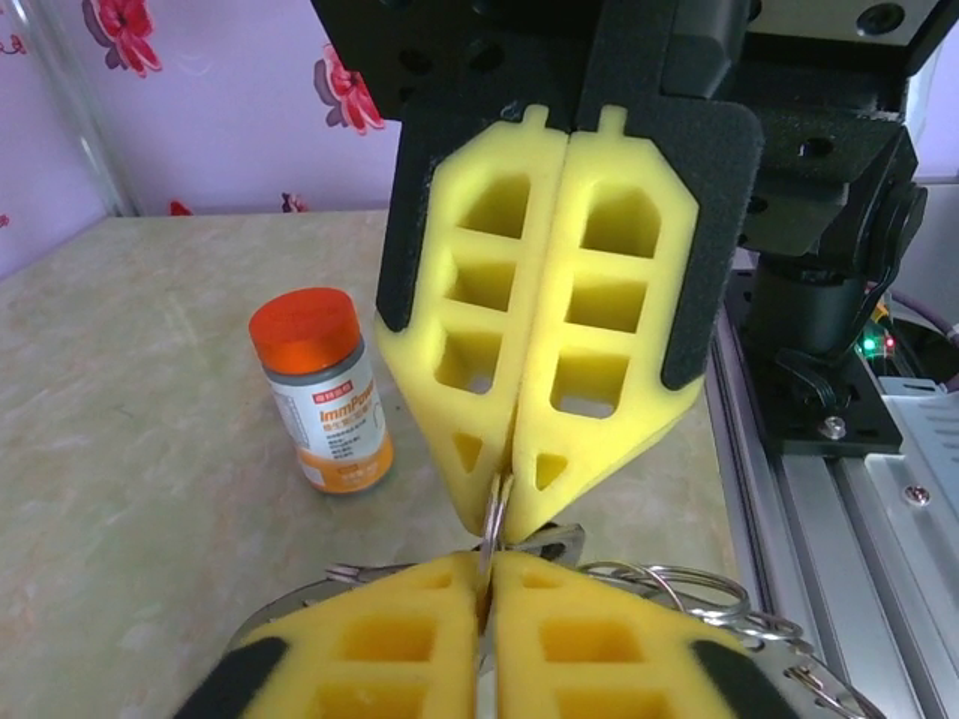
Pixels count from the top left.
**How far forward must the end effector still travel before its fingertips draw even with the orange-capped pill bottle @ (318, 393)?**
17.1 centimetres

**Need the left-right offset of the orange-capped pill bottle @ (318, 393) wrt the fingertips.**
Left: 8.3 centimetres

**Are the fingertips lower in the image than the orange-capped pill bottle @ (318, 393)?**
Yes

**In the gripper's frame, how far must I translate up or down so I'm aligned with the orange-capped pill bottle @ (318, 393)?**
Down: 8.1 centimetres

